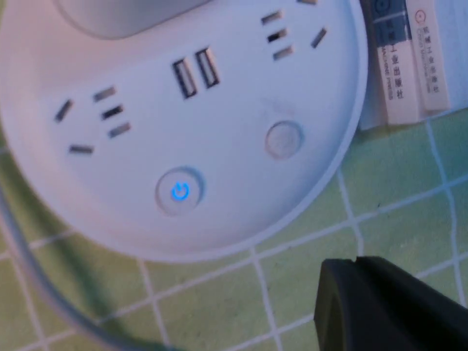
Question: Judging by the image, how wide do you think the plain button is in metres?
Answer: 0.015 m

